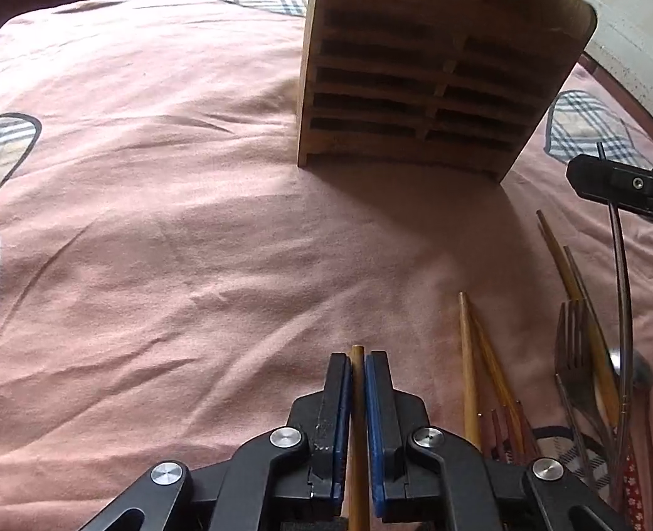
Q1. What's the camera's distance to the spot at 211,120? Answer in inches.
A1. Around 8.9 inches

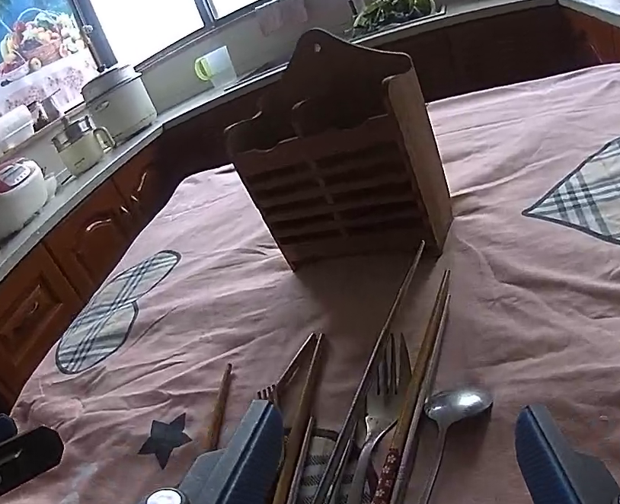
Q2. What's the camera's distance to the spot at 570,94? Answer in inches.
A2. Around 20.0 inches

